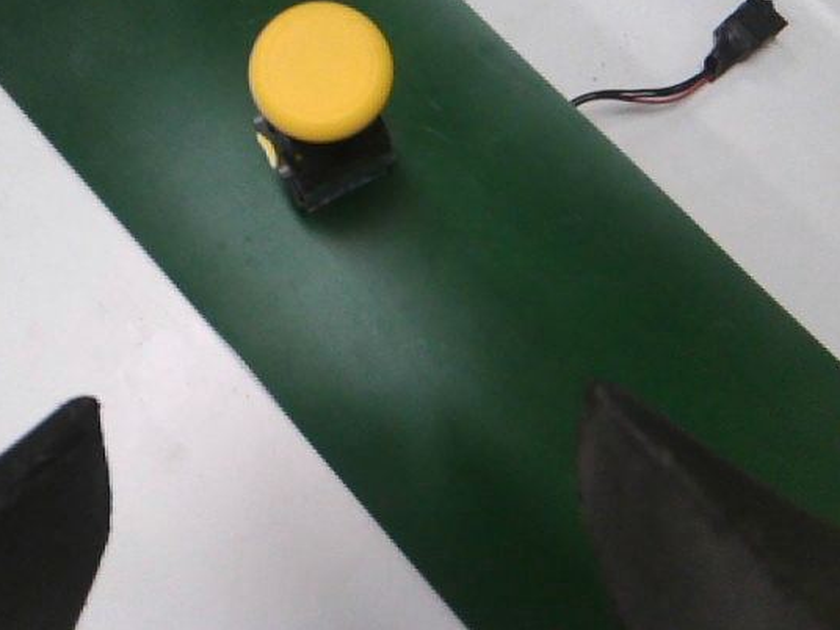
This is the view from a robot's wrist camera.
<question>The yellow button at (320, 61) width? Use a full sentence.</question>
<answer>The width of the yellow button at (320, 61) is 0.039 m.</answer>
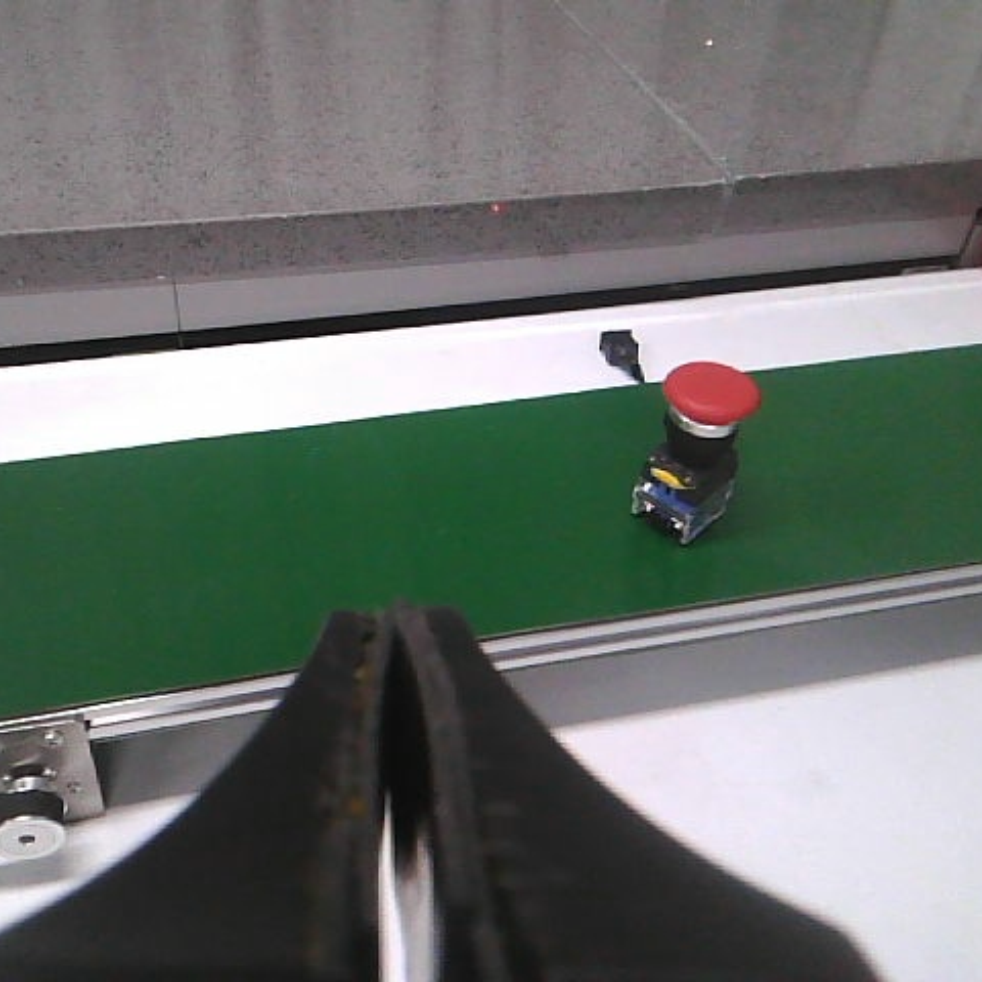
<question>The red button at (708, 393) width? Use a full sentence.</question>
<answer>The width of the red button at (708, 393) is 0.036 m.</answer>
